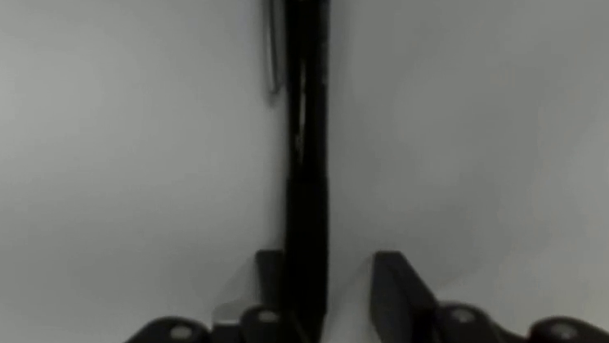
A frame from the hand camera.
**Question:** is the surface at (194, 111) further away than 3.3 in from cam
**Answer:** yes

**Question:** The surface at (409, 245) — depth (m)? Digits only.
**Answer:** 0.172

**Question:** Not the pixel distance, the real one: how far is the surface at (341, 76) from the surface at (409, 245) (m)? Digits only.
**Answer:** 0.052

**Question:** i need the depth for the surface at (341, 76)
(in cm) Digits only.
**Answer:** 15.5

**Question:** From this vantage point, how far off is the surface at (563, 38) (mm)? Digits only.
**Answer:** 160

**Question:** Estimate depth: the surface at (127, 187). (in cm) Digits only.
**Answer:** 15.6

